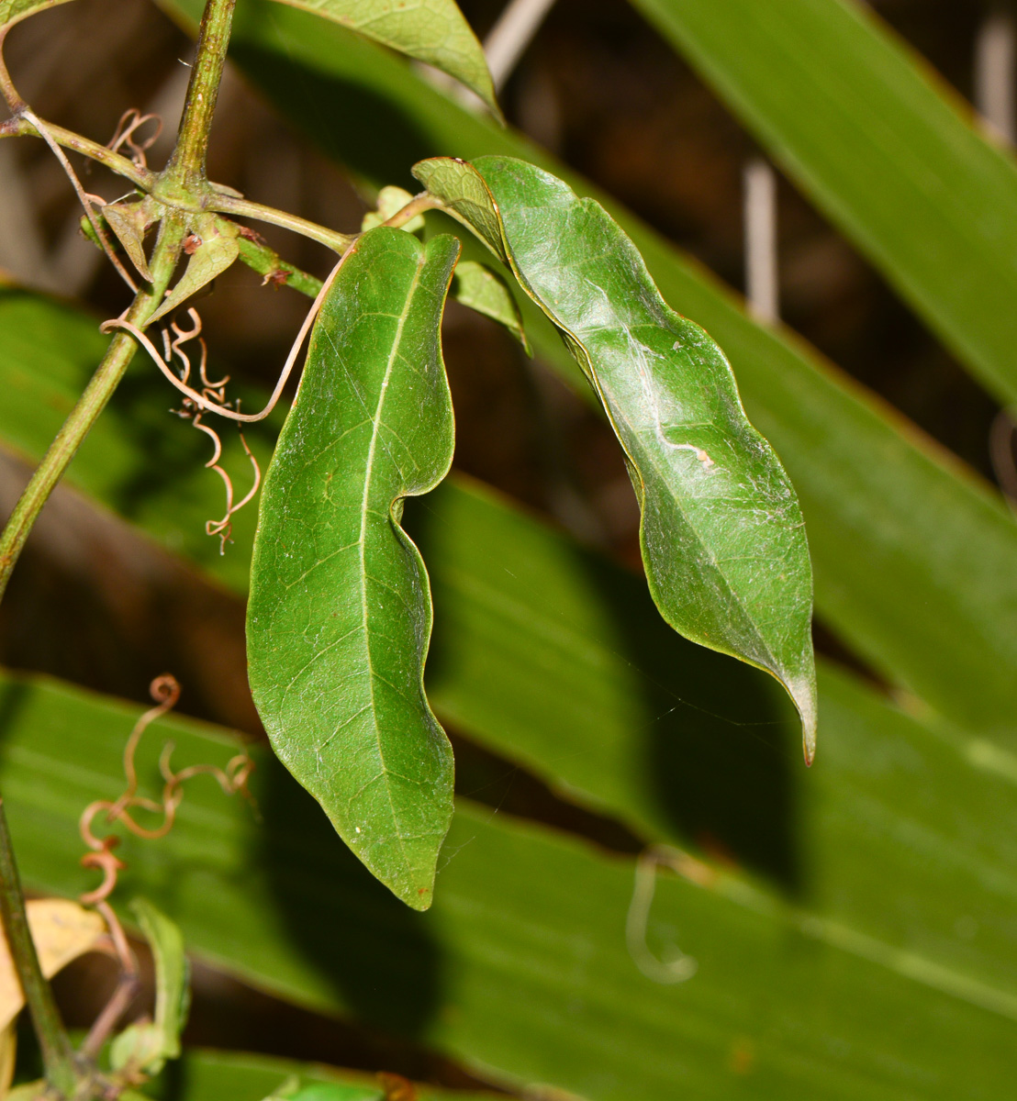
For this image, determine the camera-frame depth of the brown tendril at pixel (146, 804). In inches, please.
6.7

